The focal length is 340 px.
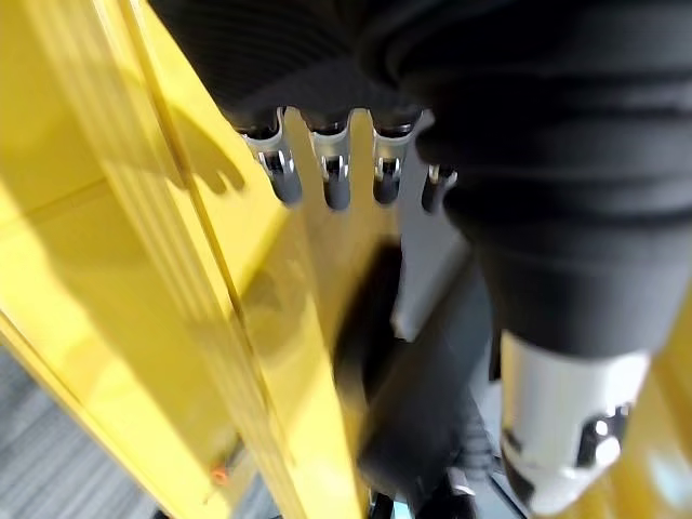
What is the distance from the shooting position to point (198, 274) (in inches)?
5.36

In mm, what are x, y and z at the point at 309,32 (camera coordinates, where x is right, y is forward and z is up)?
(-8, 65, 47)

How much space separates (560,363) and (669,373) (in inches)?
8.01

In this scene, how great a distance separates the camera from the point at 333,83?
77 millimetres

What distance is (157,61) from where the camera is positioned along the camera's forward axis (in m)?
0.099

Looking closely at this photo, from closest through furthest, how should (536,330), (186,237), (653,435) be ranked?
(536,330), (186,237), (653,435)

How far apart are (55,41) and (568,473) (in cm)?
17.8

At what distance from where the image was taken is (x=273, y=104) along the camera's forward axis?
88 millimetres

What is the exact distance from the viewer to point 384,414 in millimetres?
176

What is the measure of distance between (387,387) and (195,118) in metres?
0.149

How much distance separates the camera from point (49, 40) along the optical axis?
0.098 metres

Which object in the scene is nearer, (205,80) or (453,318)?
(205,80)

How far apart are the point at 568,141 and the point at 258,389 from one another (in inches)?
6.75

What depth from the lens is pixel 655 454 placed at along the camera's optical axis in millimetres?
224

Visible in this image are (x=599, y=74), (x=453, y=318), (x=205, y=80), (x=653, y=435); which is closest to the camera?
(x=599, y=74)

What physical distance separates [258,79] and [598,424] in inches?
4.10

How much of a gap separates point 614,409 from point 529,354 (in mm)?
19

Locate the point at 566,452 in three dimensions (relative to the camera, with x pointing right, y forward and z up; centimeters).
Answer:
(4.6, 7.4, -3.8)

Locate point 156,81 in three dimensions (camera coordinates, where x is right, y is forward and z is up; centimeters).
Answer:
(-5.8, 9.9, 5.8)

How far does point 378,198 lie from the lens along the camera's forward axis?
16.7 cm

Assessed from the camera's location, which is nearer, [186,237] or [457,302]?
[186,237]

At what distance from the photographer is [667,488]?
0.764ft

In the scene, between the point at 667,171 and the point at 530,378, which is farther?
the point at 530,378
